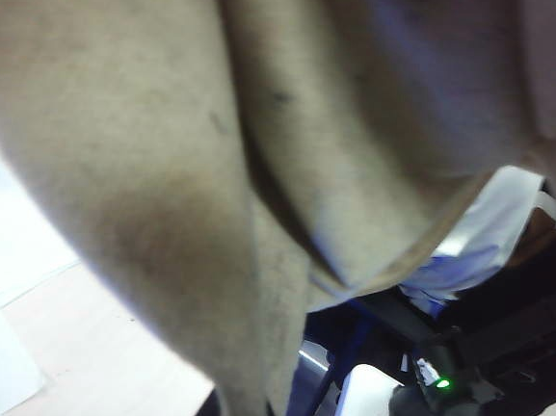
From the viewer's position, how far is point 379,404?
0.551 meters

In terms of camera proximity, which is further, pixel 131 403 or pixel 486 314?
pixel 486 314

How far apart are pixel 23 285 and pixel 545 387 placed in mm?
945

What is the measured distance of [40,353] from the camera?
1.393 feet

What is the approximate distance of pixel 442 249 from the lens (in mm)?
785

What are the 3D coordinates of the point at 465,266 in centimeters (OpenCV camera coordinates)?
(37.5, 11.6, 87.2)

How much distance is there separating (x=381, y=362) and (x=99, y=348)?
67.7 cm

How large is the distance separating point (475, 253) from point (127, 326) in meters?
0.661

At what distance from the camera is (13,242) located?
0.498 meters

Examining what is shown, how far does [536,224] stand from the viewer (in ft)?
3.283

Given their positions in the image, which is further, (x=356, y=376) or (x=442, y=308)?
(x=442, y=308)

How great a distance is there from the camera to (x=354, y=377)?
0.569 m

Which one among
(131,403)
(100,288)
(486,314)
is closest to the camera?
(131,403)

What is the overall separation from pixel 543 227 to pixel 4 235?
3.385 feet

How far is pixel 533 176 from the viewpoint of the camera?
0.762m

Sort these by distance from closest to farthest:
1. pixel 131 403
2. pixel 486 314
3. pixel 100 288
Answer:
1. pixel 131 403
2. pixel 100 288
3. pixel 486 314

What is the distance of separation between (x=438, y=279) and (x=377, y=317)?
153mm

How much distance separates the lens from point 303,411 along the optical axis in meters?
1.354

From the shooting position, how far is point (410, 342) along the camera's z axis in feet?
2.918

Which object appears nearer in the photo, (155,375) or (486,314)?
(155,375)

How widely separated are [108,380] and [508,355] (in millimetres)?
397

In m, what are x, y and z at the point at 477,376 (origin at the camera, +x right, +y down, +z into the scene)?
(0.203, 0.172, 0.445)

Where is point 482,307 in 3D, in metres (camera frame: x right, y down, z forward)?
(0.433, 0.212, 0.926)
